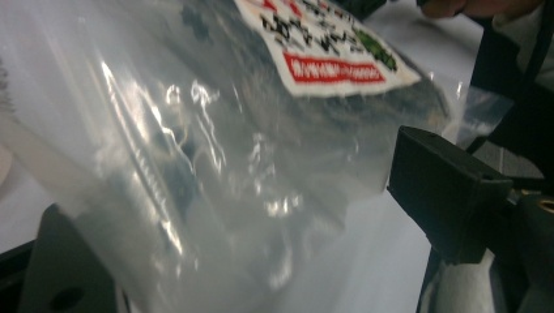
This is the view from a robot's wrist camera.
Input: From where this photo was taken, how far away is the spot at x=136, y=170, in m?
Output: Roughly 0.104m
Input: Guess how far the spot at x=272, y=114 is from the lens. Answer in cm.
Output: Roughly 15.0cm
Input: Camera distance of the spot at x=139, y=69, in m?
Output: Roughly 0.132m
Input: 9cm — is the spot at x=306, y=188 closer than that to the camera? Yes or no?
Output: No
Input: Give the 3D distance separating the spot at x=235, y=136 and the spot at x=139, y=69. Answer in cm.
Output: Roughly 5.5cm
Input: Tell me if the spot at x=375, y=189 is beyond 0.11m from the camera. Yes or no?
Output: Yes
